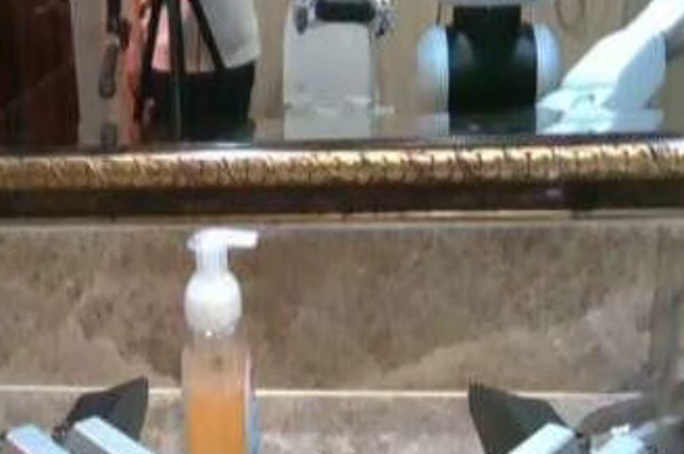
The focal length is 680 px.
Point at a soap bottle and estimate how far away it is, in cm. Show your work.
Position in the image: (217, 380)
Opposite edges: (181, 351), (248, 350)
Apparent size = sqrt((248 - 181)^2 + (351 - 350)^2) = 67 px
Real size ≈ 4.8 cm
Depth = focal length * real size / apparent size = 680 * 4.8 / 67 = 48.7 cm
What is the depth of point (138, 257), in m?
0.599
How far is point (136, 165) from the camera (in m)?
0.580
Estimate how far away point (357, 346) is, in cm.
59.2
